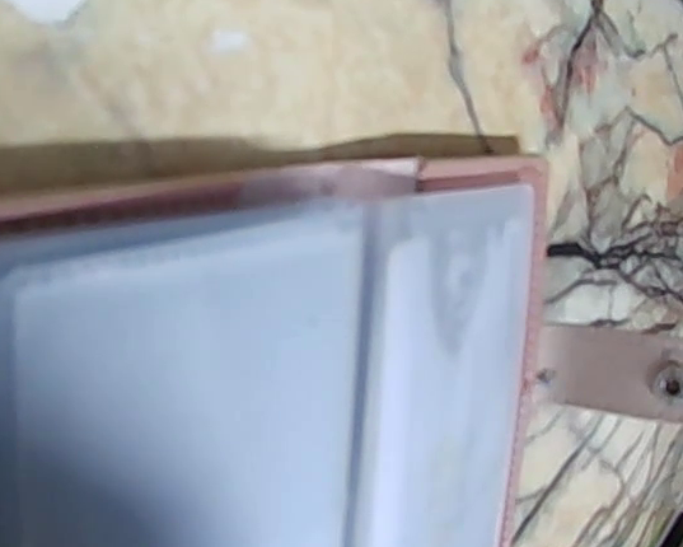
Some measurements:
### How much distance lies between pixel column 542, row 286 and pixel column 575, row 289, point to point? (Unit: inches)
1.8 in

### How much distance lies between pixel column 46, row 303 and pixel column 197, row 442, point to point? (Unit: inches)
1.1 in

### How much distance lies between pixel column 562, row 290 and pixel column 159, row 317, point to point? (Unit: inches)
6.1 in

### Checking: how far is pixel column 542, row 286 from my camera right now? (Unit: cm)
I'd estimate 18.9 cm.

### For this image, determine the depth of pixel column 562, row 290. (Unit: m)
Around 0.221 m.

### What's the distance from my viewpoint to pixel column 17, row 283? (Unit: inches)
The camera is 2.9 in from pixel column 17, row 283.

